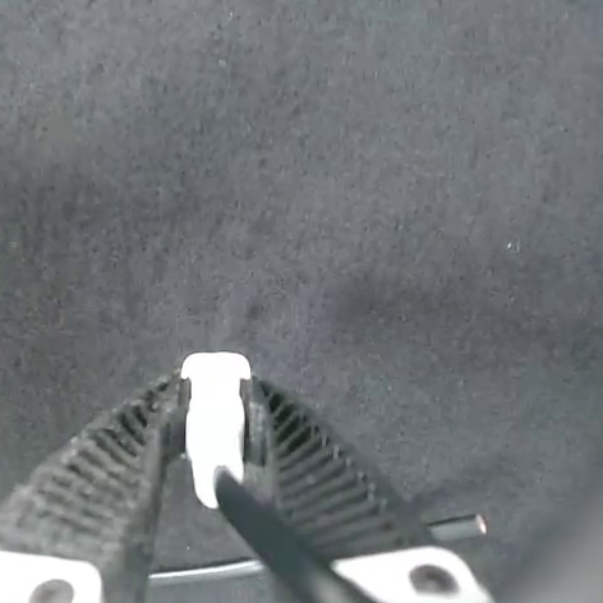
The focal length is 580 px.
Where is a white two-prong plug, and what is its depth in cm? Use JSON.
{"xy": [217, 428], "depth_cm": 11.7}
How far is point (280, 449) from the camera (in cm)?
10.2
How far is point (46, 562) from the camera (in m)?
0.076
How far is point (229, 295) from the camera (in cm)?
18.3
